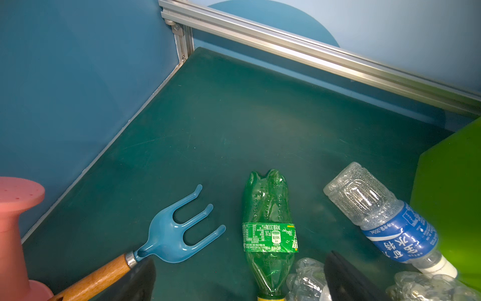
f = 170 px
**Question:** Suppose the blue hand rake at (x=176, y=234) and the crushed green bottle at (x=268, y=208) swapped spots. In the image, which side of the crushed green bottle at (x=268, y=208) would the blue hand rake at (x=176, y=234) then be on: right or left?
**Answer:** right

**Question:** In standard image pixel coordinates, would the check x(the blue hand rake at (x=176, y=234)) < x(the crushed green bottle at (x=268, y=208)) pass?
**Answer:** yes

